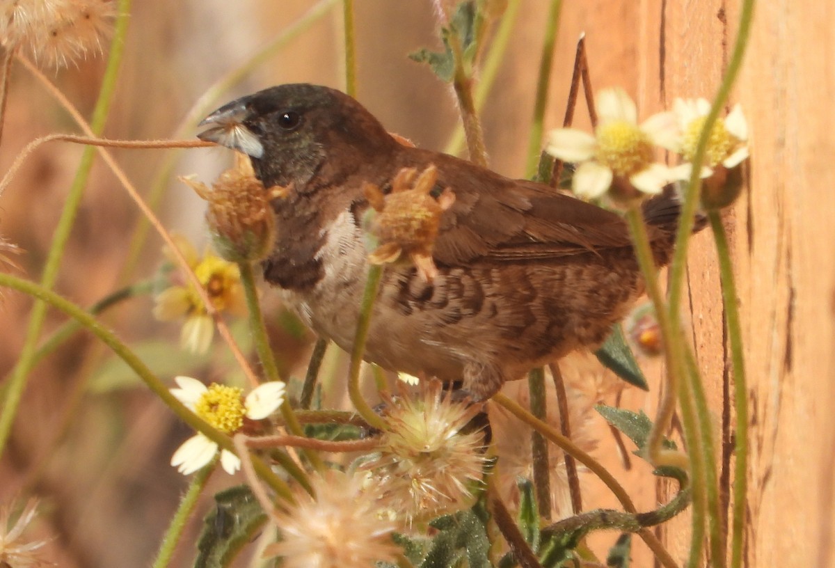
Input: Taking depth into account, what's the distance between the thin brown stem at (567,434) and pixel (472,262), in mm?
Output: 40
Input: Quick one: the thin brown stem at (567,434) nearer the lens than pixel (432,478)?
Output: No
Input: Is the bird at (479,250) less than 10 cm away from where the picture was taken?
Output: No
